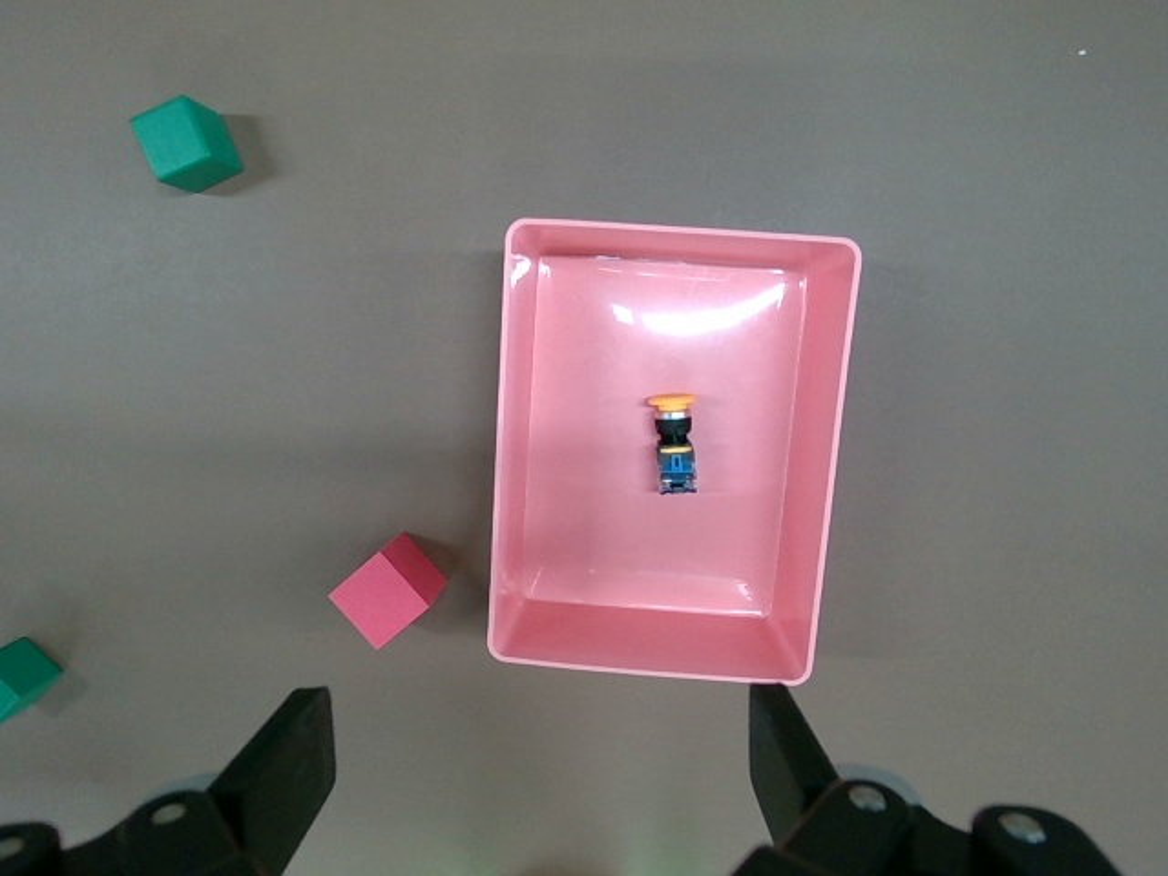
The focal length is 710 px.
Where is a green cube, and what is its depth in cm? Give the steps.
Position in the image: (185, 137)
Opposite edges: (150, 162), (224, 127)
Apparent span = sqrt((224 - 150)^2 + (162 - 127)^2) = 82 px
Physical span ≈ 6.2 cm
Depth = focal length * physical span / apparent span = 710 * 6.2 / 82 = 53.7 cm
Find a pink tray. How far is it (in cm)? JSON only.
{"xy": [617, 575], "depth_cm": 61.1}
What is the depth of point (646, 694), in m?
0.63
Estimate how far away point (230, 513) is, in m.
0.62
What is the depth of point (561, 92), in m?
0.55
